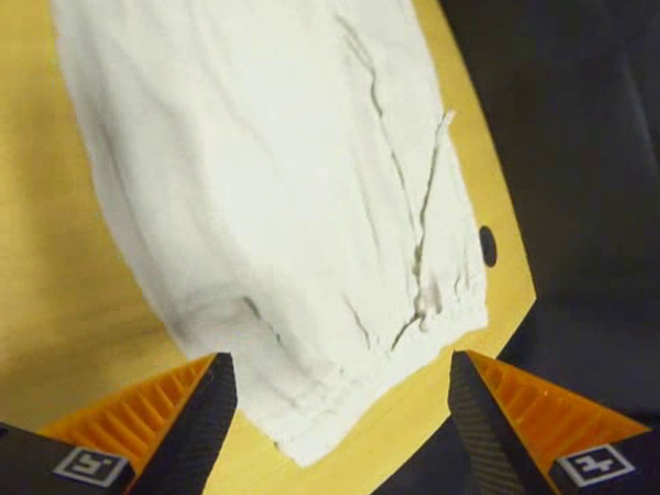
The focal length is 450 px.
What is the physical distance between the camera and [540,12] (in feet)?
1.431

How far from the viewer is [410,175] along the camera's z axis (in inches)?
15.03

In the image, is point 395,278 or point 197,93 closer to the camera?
point 197,93

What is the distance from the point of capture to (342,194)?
0.299 m

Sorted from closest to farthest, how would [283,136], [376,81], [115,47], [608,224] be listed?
[115,47] < [283,136] < [376,81] < [608,224]

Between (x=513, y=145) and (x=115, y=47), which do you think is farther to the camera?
(x=513, y=145)

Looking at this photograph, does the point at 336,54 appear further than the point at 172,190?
Yes

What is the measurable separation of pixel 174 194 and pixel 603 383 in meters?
0.614

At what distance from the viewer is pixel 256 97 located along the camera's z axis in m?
0.248

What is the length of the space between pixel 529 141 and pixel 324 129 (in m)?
0.364

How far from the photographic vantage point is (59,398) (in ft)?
0.498

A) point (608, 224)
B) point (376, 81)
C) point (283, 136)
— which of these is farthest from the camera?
point (608, 224)

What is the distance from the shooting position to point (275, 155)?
25.6cm

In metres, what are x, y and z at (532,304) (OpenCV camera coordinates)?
(0.304, 0.109, 0.615)

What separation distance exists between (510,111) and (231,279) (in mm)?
484

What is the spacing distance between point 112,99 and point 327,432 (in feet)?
0.821

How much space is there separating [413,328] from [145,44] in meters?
0.288

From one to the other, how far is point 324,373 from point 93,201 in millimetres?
173

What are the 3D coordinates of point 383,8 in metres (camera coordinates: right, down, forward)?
(0.057, -0.283, 0.395)

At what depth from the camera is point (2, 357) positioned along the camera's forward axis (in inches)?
5.35

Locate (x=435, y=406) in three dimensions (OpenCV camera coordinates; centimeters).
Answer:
(9.0, 16.3, 35.8)

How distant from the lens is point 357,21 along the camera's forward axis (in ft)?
1.159

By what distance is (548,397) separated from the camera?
112mm
